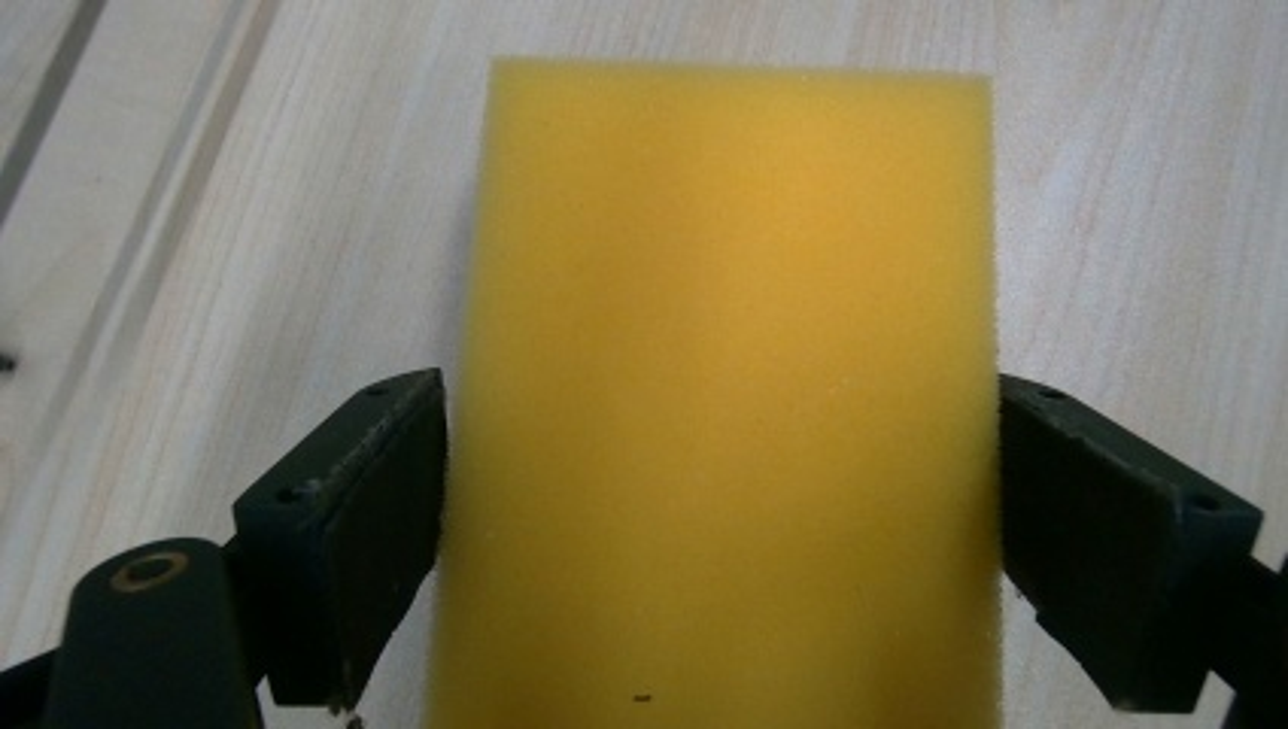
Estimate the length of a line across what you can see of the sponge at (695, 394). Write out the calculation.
Real span ≈ 6.1 cm
Edge pixels: (463, 394), (994, 394)
Span in the image = 994 − 463 = 531 px
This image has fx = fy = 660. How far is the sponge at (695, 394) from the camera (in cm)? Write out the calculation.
Depth = focal length × real span ÷ span in the image = 660 × 6.1 ÷ 531 = 7.6 cm
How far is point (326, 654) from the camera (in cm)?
6.5
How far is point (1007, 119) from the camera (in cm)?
12.5
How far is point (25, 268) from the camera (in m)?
0.12
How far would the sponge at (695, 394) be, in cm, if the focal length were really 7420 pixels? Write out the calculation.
Depth = focal length × real span ÷ span in the image = 7420 × 6.1 ÷ 531 = 85.2 cm
